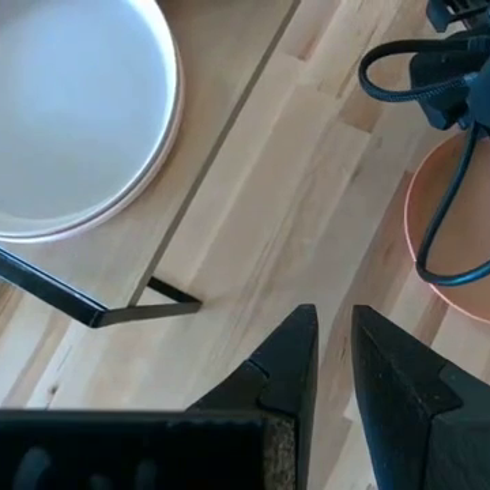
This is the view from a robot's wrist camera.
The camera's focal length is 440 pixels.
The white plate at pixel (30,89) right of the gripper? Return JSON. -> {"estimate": false}
